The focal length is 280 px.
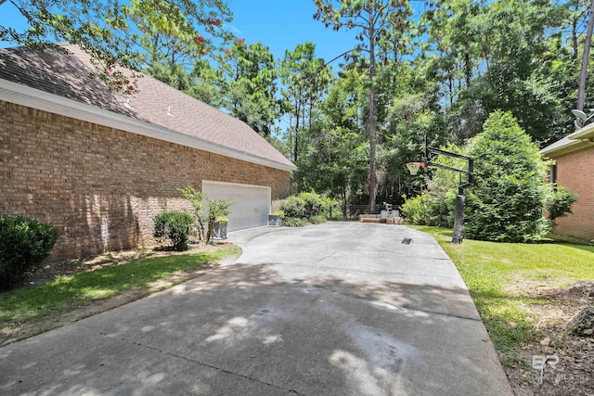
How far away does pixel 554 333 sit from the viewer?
2.96 meters

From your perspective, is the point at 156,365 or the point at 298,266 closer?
the point at 156,365

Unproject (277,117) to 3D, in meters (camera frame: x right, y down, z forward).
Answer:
(-2.05, -8.69, 30.03)

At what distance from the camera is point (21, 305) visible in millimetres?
3676

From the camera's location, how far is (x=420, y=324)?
3.28m

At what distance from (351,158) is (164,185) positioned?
1612 cm

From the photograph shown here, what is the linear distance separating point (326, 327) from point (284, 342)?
1.85 ft

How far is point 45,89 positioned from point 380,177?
2002 centimetres

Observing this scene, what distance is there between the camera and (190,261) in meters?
6.38

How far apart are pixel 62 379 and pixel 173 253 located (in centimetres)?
524

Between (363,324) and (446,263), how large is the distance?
4061 mm

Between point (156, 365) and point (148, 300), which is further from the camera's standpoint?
point (148, 300)

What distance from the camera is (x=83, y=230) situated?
6465mm

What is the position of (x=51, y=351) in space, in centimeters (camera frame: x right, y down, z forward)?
(-235, 147, 267)

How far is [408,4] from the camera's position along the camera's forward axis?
18078 mm

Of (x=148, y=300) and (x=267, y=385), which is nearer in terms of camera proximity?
(x=267, y=385)

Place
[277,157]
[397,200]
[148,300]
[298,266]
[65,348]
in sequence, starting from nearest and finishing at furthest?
[65,348] → [148,300] → [298,266] → [277,157] → [397,200]

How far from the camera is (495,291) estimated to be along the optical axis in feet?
14.4

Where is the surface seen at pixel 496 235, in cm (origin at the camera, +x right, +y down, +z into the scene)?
(710, 132, 995)

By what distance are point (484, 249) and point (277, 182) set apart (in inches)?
416

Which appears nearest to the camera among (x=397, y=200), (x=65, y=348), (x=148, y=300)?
(x=65, y=348)

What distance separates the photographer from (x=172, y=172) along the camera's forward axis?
896cm

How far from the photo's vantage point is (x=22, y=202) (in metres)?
5.46
